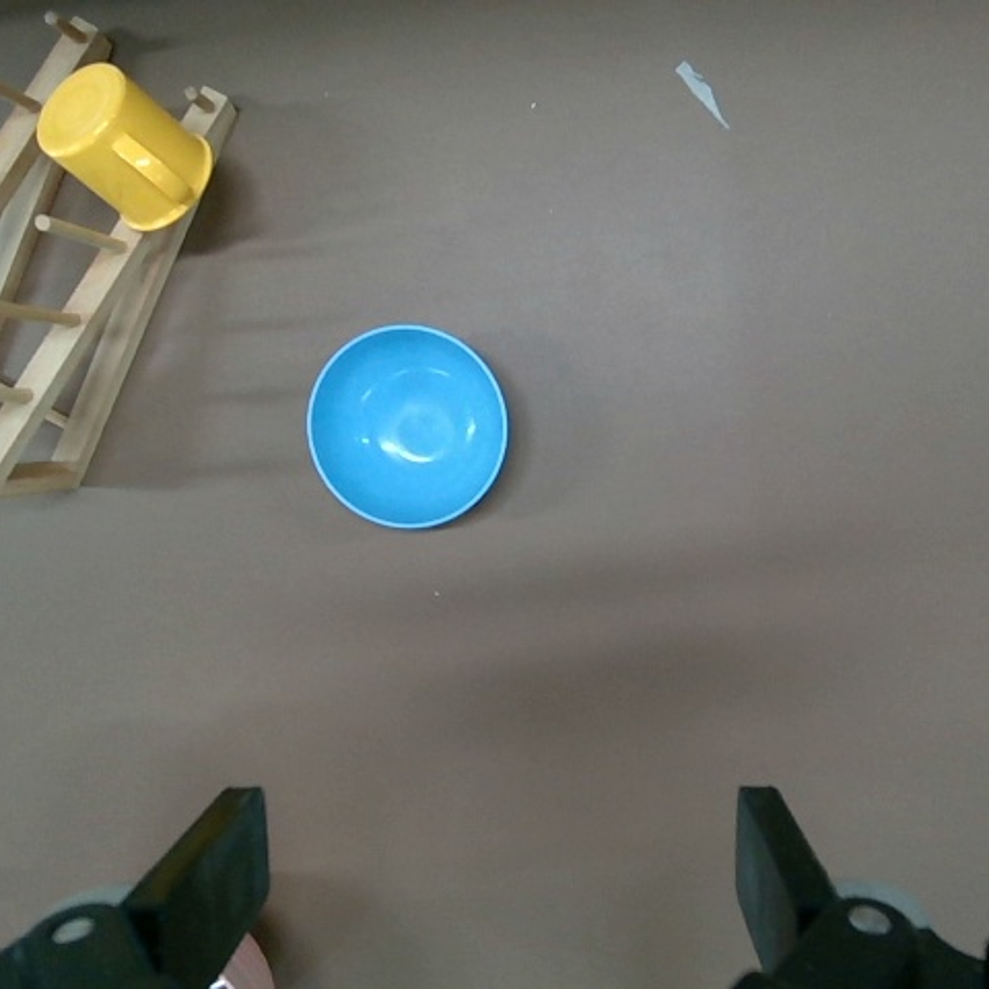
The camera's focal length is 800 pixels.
<question>Work out whether, in its camera frame, the gripper shifts up or down to point straight at the blue bowl seen at (x=408, y=411).</question>
<answer>up</answer>
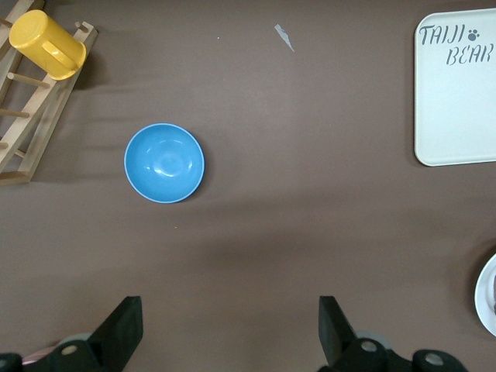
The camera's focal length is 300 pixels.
<question>Work out whether, in its camera frame, the gripper shifts up or down to point straight at the blue bowl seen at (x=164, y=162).</question>
<answer>up</answer>
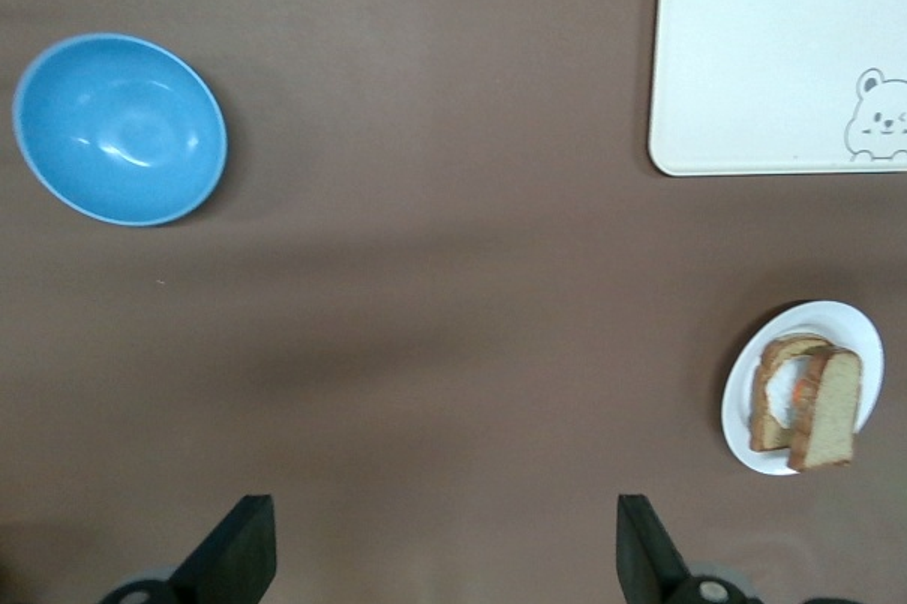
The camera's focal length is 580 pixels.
<question>Work out whether, in its camera frame, the gripper shifts up or down to point straight at the blue bowl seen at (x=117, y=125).</question>
<answer>up</answer>
